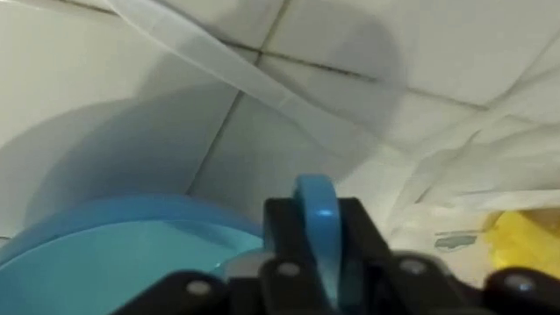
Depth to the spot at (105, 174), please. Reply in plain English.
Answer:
The spot at (105, 174) is at a depth of 245 mm.
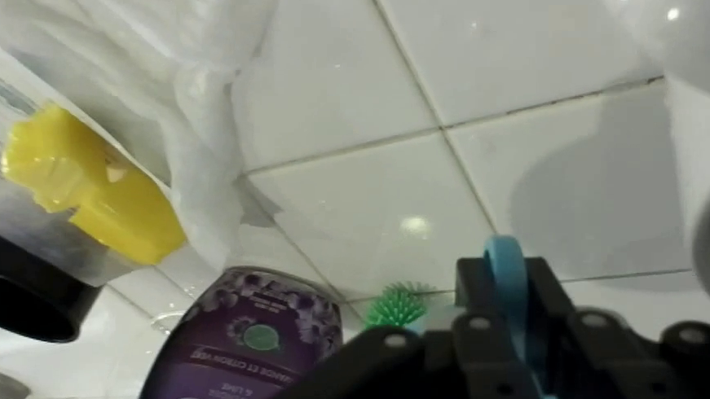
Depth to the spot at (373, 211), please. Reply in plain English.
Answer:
The spot at (373, 211) is at a depth of 289 mm.
